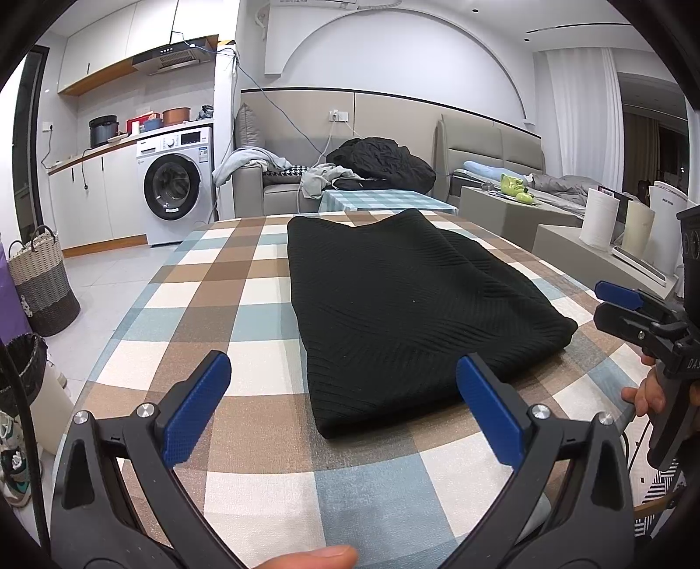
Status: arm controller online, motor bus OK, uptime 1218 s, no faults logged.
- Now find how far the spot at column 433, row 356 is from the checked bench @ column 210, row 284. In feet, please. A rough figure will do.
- 1 foot.
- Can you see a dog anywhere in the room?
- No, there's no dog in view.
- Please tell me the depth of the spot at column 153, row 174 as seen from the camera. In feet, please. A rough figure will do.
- 6 feet.
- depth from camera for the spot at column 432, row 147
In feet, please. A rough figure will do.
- 10 feet.
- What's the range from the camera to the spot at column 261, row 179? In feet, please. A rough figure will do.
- 6 feet.
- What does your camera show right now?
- I see a folded black cloth on a table with a checked cover, with a washing machine, a sofa and a bed in the room behind it.
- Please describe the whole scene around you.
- My gripper's two blue-padded jaws are over a table covered in brown, blue and white checks, where a piece of black quilted fabric lies. Behind it are a kitchen counter with a white front-loading washing machine, a grey sofa piled with clothes, and a bed. At the right edge, a hand is by another black gripper with a blue pad.
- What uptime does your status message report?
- 1218 s
